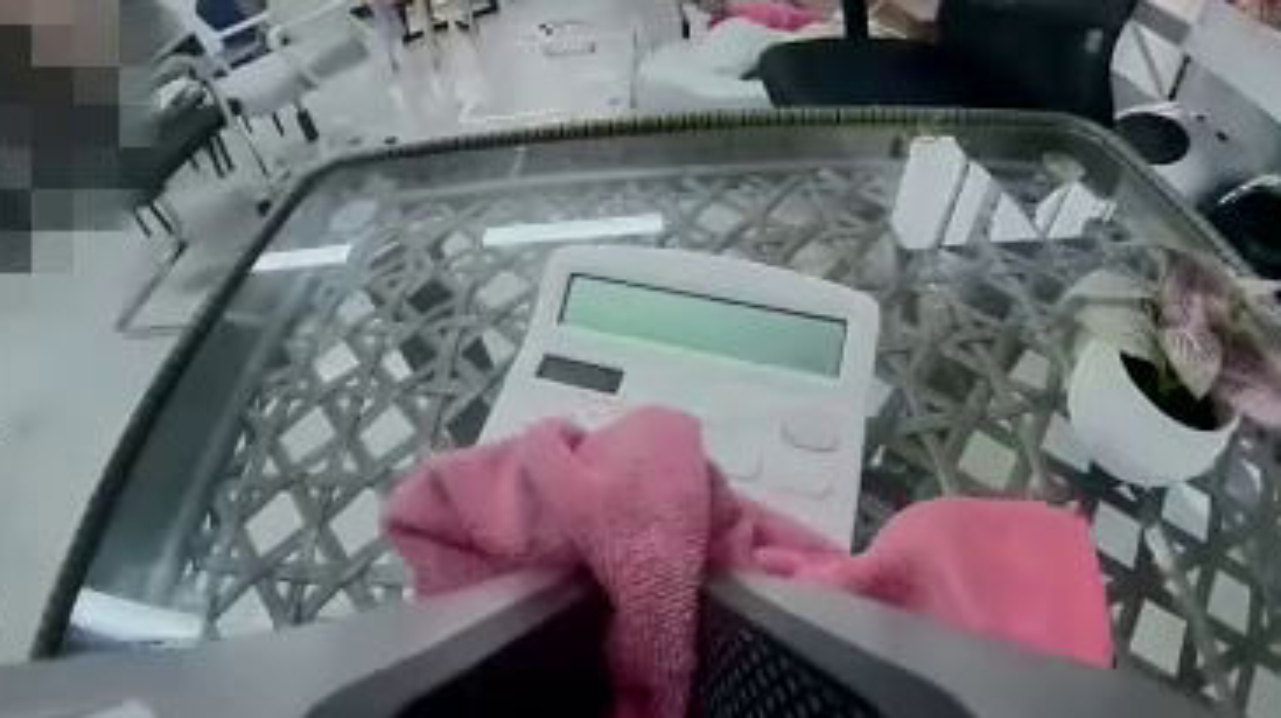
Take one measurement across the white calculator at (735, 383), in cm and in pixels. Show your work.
True size ≈ 11.7 cm
Edge pixels: (529, 323), (865, 421)
Apparent size = √((865 - 529)² + (421 - 323)²) = 350 px
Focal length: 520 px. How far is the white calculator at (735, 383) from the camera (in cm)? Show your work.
Distance = focal length · true size / apparent size = 520 · 11.7 / 350 = 17.4 cm
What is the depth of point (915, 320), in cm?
23.2
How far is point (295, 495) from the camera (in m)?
0.187
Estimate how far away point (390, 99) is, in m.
2.189
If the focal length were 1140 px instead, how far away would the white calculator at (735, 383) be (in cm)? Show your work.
Distance = focal length · true size / apparent size = 1140 · 11.7 / 350 = 38.1 cm
